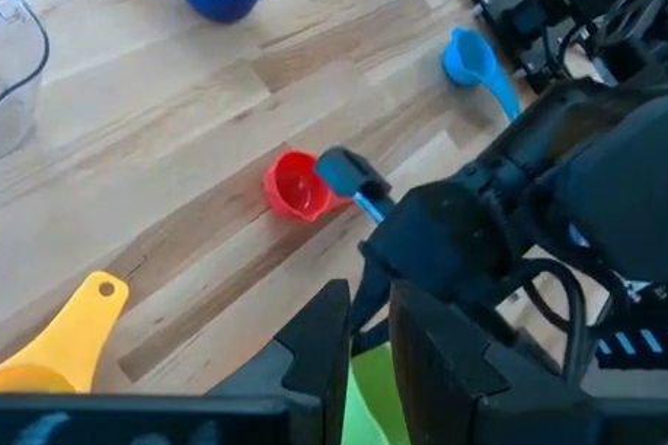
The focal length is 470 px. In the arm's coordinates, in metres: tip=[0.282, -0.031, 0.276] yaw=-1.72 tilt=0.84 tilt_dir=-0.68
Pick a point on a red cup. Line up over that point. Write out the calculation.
Red cup: at (297, 185)
Spot straight below the gripper: (154, 362)
Gap right in the image ≈ 0.104 m
Gap up in the image ≈ 0.161 m
Image right, in the arm's axes = (cos(yaw), sin(yaw)) = (cos(-1.72), sin(-1.72)) = (-0.149, -0.989)
Image up, in the arm's axes = (-sin(yaw), cos(yaw)) = (0.989, -0.149)
Move = gap right × image right + gap up × image up = 0.104 × (-0.149, -0.989) + 0.161 × (0.989, -0.149) = (0.144, -0.127) m
Goal = tip + move = (0.282, -0.031) + (0.144, -0.127) = (0.426, -0.158) m
Distance to move = √(0.144² + (-0.127)²) = 0.192 m
Lined up already (within 0.02 m)? 0.192 ≥ 0.02, so no
